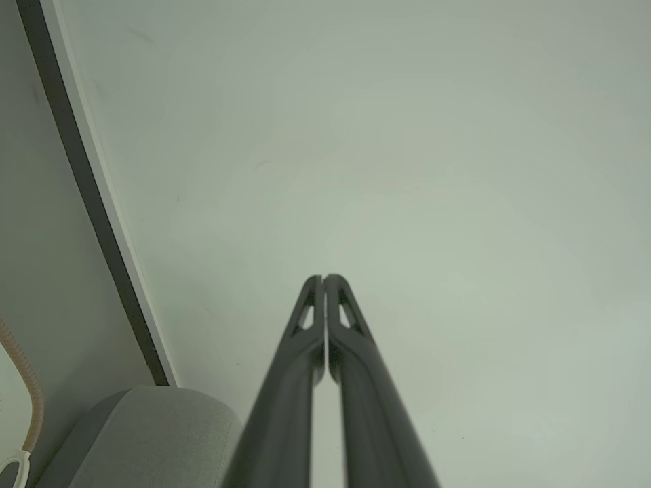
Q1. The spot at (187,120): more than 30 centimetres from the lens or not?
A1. Yes

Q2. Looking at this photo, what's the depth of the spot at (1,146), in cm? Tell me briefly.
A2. From the lens, the spot at (1,146) is about 48.6 centimetres away.

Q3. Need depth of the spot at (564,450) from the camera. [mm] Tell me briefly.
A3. The spot at (564,450) is at a depth of 1044 millimetres.

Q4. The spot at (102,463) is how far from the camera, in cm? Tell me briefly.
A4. From where the picture was taken, the spot at (102,463) is about 50.8 centimetres away.

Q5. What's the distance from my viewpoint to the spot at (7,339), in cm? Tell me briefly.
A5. From where the picture was taken, the spot at (7,339) is about 34.4 centimetres away.

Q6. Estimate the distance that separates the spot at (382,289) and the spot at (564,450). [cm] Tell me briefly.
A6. Straight-line distance, the spot at (382,289) to the spot at (564,450): 91.8 centimetres.

